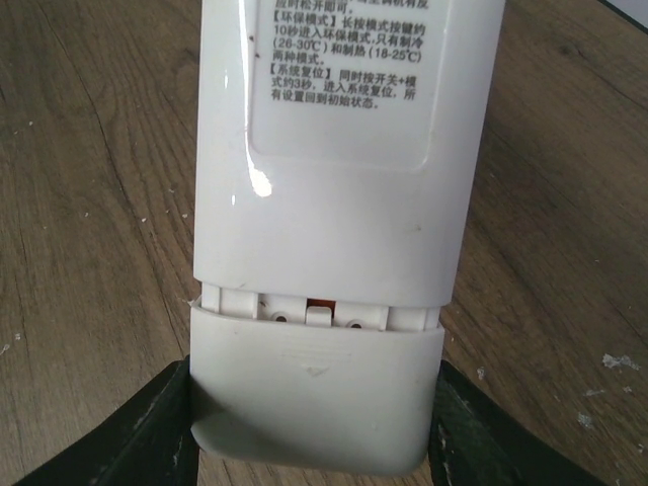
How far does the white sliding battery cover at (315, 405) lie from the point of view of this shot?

Looks like 8.1 cm.

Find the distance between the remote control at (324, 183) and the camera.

7.4 cm.

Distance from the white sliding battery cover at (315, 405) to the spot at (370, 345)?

About 1.7 cm, straight-line.

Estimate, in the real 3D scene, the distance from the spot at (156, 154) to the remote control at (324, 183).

Estimated: 28.3 cm.

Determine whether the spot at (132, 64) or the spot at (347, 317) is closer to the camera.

The spot at (347, 317).

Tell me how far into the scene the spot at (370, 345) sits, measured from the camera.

7.9 cm or so.

